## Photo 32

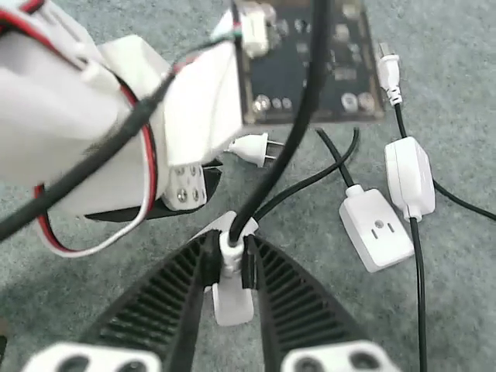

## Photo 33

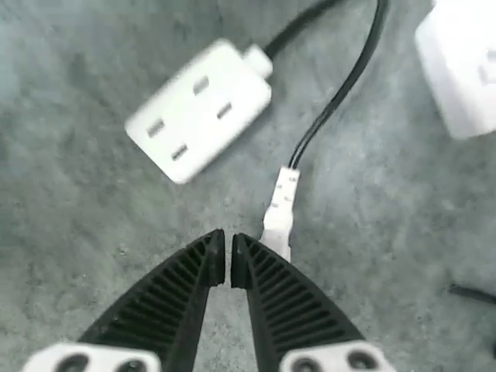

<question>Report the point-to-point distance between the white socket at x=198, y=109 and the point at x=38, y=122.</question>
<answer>roughly 0.070 meters</answer>
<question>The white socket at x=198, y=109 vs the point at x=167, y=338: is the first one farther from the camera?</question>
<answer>yes</answer>
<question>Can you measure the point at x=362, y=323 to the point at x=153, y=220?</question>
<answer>roughly 0.099 meters</answer>
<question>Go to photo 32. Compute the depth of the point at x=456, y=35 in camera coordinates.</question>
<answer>roughly 0.325 meters</answer>
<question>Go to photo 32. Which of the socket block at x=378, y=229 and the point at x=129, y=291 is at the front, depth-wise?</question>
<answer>the point at x=129, y=291</answer>
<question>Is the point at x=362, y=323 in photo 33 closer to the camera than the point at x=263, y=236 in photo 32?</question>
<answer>yes</answer>
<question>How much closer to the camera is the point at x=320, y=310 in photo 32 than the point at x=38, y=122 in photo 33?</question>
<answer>0.050 meters</answer>
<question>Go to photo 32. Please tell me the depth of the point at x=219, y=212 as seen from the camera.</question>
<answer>roughly 0.245 meters</answer>
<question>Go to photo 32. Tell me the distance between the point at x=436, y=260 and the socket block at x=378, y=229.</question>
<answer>roughly 0.053 meters</answer>
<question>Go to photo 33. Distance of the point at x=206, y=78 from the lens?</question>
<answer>roughly 0.122 meters</answer>
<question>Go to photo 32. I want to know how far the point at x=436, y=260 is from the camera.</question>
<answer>roughly 0.241 meters</answer>
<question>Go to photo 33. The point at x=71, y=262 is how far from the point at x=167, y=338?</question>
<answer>roughly 0.086 meters</answer>
